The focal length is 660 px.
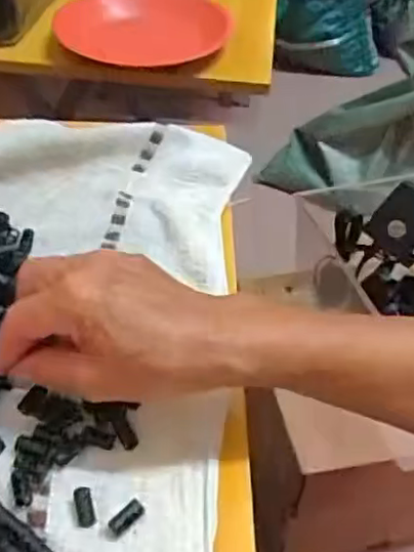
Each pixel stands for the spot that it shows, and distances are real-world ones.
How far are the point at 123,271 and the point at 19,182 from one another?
0.23 meters

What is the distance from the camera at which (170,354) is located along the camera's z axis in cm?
32.7

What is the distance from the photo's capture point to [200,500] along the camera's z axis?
35.9 cm

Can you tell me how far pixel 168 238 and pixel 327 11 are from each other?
49.70 inches

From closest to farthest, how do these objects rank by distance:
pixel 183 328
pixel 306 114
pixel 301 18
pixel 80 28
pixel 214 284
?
pixel 183 328 < pixel 214 284 < pixel 80 28 < pixel 301 18 < pixel 306 114

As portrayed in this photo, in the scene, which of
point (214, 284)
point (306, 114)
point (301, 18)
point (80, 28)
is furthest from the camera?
point (306, 114)

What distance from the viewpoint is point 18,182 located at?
1.734ft

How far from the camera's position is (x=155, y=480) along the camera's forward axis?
364 mm

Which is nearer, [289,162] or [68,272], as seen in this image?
[68,272]

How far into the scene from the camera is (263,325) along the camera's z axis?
0.34m

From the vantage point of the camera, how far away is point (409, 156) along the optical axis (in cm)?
119.7

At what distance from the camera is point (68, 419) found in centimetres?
38.3

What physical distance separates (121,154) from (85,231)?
0.289ft

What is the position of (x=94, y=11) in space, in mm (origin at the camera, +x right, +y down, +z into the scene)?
(-128, -301, 732)

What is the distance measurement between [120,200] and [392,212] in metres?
0.38

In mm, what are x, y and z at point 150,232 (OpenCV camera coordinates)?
(-43, -33, 499)

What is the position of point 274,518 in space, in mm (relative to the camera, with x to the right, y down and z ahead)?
(72, 260, 737)

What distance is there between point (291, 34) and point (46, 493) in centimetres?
139.6

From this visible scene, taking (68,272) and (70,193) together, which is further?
(70,193)

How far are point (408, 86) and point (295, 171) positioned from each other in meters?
0.27

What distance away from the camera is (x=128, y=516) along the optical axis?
0.35 m

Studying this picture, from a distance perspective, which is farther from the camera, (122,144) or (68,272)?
(122,144)

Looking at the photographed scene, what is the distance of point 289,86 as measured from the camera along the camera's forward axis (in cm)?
166.0
